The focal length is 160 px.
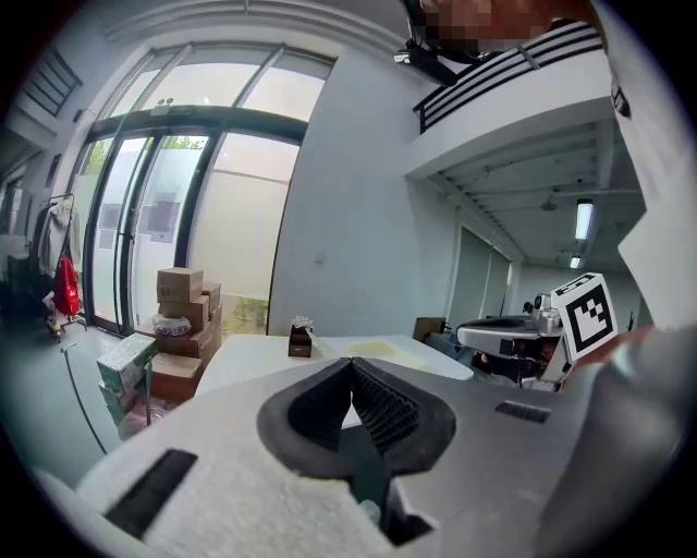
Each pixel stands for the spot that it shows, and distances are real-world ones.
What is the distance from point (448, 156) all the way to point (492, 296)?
374.1 centimetres

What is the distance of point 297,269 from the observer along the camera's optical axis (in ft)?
4.43

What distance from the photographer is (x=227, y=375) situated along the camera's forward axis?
0.44m

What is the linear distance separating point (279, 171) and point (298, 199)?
59.2 cm

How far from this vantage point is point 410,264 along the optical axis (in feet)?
5.98

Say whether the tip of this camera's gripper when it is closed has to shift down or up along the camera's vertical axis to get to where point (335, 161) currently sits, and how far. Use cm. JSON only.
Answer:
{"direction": "up", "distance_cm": 116.4}

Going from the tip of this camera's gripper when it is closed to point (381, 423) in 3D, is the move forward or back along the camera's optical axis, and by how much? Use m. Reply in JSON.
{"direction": "back", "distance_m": 0.044}

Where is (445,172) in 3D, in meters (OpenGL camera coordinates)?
(1.291, 1.399, -1.784)

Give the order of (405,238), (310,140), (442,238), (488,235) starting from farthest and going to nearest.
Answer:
(488,235) → (442,238) → (405,238) → (310,140)

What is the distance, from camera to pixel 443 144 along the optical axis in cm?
119.0

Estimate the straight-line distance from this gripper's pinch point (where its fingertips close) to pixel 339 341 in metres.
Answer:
0.86

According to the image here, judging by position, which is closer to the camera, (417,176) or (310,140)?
(310,140)

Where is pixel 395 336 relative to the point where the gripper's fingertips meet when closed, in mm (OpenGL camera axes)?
(332, -371, -1020)

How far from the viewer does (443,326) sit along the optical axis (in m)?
2.06

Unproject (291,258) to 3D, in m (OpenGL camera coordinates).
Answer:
(-0.478, 0.158, -1.321)

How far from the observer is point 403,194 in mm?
1713

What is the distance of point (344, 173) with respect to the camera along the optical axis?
1.43m

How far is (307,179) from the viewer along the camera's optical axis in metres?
1.30

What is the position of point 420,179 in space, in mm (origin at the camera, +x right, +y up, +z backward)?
(866, 1186, -1715)

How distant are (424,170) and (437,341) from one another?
204.4 centimetres

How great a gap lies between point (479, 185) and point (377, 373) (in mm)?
2831

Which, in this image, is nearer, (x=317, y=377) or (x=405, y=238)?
(x=317, y=377)

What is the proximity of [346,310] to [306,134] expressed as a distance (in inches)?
68.43

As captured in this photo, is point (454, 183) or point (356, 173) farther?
point (454, 183)

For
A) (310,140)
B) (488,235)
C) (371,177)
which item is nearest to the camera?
(310,140)

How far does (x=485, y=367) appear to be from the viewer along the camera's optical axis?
238.0 cm

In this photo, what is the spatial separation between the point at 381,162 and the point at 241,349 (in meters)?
2.02
